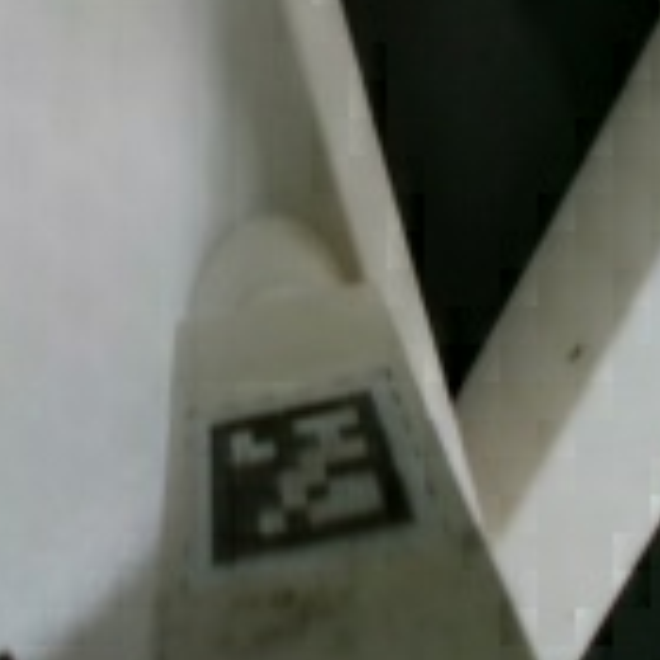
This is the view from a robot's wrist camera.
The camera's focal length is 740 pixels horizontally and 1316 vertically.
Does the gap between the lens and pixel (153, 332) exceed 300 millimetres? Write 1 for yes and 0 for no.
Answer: 0
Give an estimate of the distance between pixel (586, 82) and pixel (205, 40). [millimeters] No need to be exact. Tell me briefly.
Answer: Looks like 70 millimetres.
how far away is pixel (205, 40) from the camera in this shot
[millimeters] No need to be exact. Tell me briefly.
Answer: Roughly 127 millimetres.
